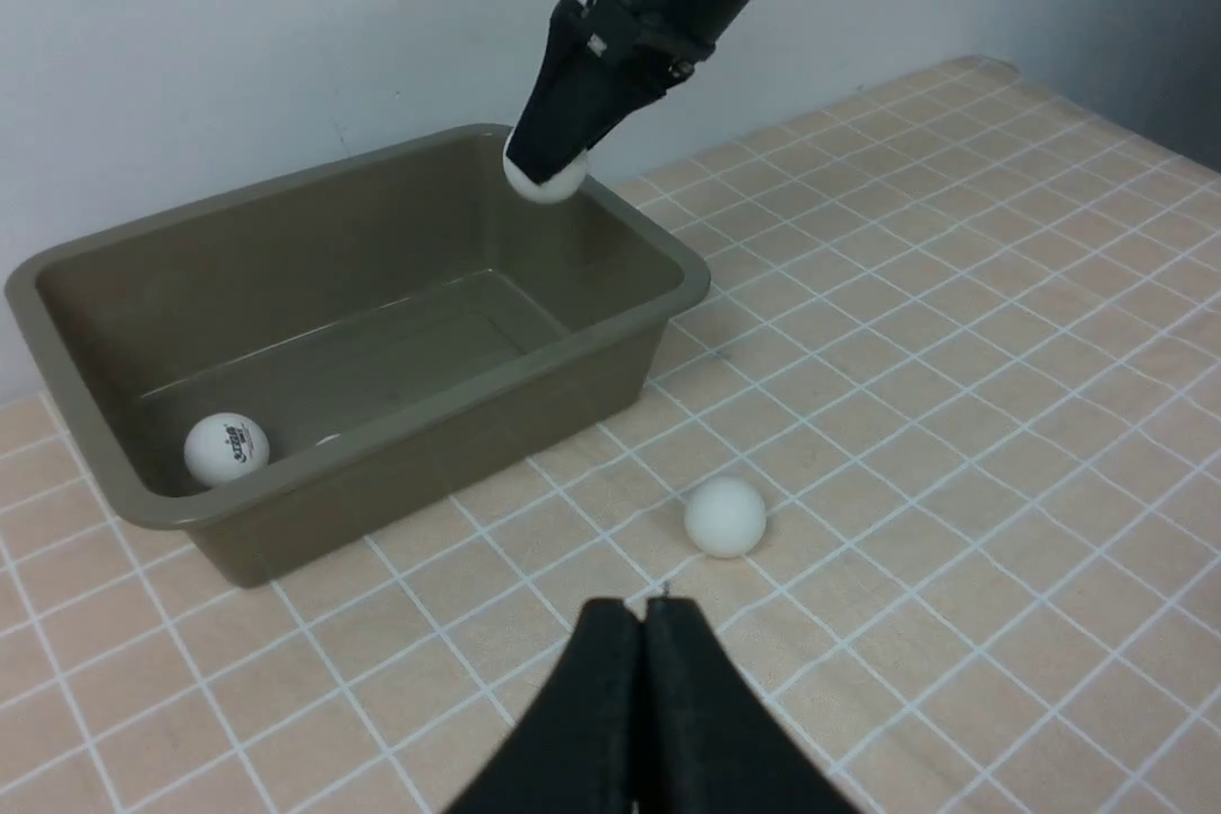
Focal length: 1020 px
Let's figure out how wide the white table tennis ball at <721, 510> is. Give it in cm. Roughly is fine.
4 centimetres

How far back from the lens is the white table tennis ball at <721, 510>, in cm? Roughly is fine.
50 centimetres

